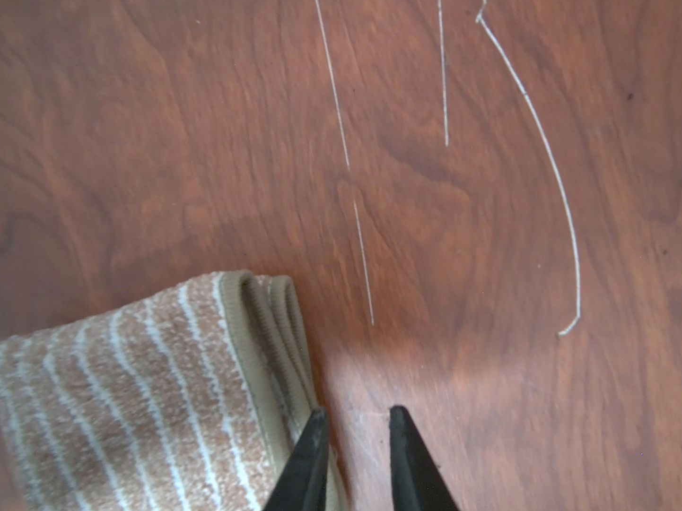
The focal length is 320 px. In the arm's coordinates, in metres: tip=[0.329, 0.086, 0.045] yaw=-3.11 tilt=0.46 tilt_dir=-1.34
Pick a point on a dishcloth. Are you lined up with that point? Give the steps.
Dishcloth: pixel (130, 410)
Spot straight below the gripper: (376, 379)
Gap right in the image: about -0.093 m
Gap up in the image: about -0.009 m
Image right, in the arm's axes = (cos(yaw), sin(yaw)) = (cos(-3.11), sin(-3.11)) = (-1.000, -0.032)
Image up, in the arm's axes = (-sin(yaw), cos(yaw)) = (0.032, -1.000)
Move = gap right * image right + gap up * image up = -0.093 * (-1.000, -0.032) + (-0.009) * (0.032, -1.000) = (0.093, 0.012) m
Target = tip + move = (0.329, 0.086) + (0.093, 0.012) = (0.422, 0.098) m
Length of the move = sqrt(0.093^2 + 0.012^2) = 0.094 m
Lined up (within 0.02 m)? 0.094 >= 0.02, so no
